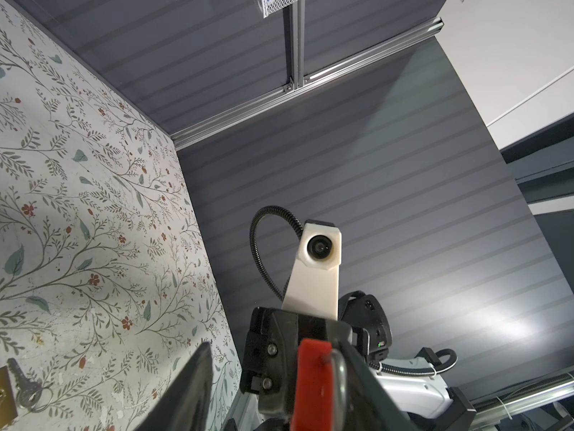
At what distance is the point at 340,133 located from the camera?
0.804 meters

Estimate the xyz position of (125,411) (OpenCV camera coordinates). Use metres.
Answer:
(-0.201, 0.226, 0.287)

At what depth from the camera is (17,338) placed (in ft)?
0.678

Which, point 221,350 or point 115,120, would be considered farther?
point 221,350

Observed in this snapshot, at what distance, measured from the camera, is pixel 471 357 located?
0.706 meters

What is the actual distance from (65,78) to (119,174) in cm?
16.1

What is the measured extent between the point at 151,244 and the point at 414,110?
0.836 m

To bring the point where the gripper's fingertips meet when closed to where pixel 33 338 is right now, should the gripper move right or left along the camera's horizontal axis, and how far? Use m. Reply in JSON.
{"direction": "left", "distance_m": 0.240}

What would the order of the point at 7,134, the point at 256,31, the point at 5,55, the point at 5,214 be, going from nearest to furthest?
the point at 5,214 → the point at 7,134 → the point at 5,55 → the point at 256,31

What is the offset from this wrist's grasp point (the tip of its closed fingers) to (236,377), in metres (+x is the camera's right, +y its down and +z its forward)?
(-0.127, 0.343, 0.529)

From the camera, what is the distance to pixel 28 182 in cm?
26.4

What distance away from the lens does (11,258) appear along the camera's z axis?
0.223 m

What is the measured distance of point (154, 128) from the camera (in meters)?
0.659

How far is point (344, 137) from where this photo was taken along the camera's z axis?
0.801 meters

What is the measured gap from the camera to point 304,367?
98 millimetres

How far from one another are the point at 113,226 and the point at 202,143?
1.702 feet

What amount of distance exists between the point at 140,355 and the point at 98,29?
21.70 inches

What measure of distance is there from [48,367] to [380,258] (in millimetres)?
737

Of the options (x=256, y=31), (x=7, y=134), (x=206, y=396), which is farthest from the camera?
(x=256, y=31)

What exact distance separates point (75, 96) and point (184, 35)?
26.0cm

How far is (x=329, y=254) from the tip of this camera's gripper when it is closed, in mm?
119

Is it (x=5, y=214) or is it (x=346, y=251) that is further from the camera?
(x=346, y=251)

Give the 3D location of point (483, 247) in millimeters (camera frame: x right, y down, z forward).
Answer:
(567, 86, 738)

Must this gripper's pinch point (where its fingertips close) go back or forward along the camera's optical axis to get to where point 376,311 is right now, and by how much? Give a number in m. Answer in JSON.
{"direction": "forward", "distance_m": 0.185}

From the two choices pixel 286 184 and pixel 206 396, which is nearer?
pixel 206 396

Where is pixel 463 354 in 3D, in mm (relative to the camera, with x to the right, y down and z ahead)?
(491, 364, 708)

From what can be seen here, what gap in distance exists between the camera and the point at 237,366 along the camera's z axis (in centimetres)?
65.0
